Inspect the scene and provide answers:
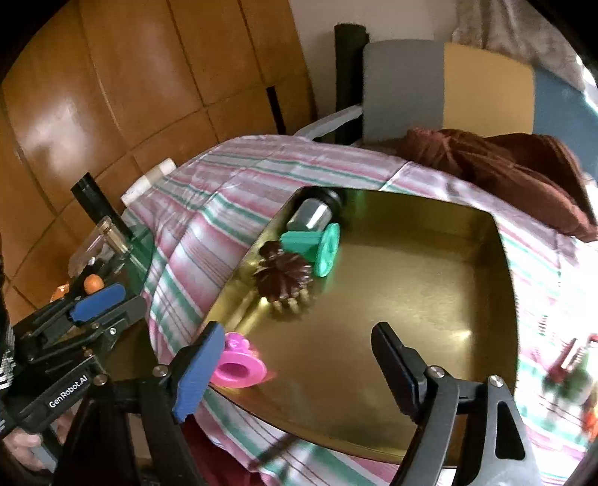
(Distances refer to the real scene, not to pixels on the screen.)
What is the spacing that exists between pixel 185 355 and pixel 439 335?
0.723 ft

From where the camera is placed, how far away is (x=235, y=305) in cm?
23.9

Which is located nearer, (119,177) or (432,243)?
(432,243)

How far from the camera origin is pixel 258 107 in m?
0.996

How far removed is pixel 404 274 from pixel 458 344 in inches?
4.10

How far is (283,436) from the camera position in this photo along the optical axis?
164 mm

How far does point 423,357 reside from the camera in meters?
0.182

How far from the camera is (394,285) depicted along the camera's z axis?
0.242 metres

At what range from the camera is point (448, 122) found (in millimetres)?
621

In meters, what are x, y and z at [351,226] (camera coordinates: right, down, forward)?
(0.077, -0.050, 0.317)

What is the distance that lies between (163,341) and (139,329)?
72mm

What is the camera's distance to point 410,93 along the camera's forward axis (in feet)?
2.148

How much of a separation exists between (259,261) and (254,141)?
61.6 cm

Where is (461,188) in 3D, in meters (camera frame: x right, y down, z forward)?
(0.297, -0.133, 0.325)

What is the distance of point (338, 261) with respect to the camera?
0.927 feet

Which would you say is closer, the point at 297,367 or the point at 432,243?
the point at 297,367

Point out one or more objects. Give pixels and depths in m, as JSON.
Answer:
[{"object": "metal cylinder", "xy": [312, 215], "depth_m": 0.284}]

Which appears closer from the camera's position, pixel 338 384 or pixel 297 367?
pixel 338 384
